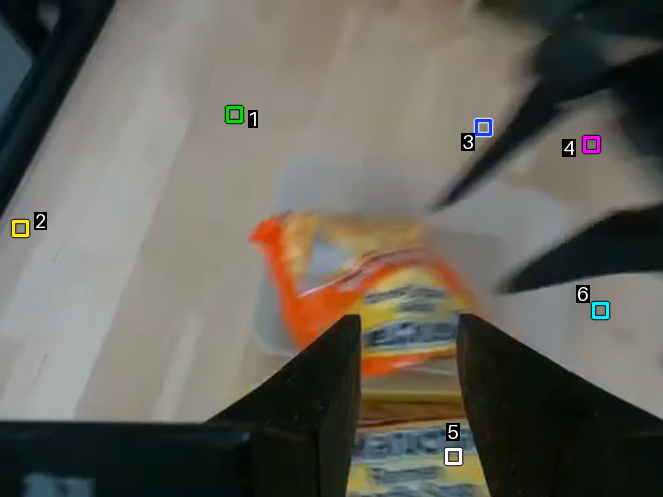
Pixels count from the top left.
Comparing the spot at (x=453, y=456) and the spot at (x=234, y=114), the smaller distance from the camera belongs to the spot at (x=453, y=456).
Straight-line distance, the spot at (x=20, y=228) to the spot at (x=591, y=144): 46.7 centimetres.
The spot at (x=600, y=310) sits 33.7 centimetres from the camera.
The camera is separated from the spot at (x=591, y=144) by 38.4 centimetres.
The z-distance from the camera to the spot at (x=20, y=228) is 33.8 centimetres.
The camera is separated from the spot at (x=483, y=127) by 38.3 centimetres.
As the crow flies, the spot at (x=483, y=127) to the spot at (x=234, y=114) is 21.3 centimetres.
